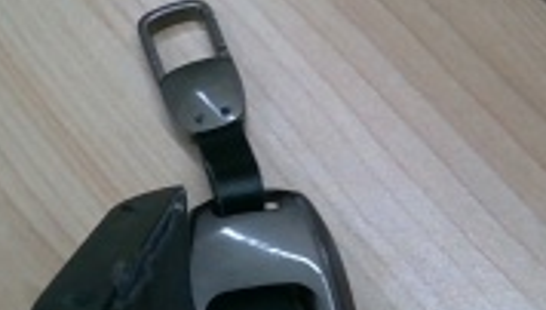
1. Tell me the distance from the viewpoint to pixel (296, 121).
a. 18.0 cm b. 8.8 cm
a
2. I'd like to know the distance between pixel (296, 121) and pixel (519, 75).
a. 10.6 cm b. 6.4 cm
b
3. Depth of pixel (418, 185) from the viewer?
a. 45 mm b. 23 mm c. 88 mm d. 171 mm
d
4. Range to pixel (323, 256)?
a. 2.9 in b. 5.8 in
b
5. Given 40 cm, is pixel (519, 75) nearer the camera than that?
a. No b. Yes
b
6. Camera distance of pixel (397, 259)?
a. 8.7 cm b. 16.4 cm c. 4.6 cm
b
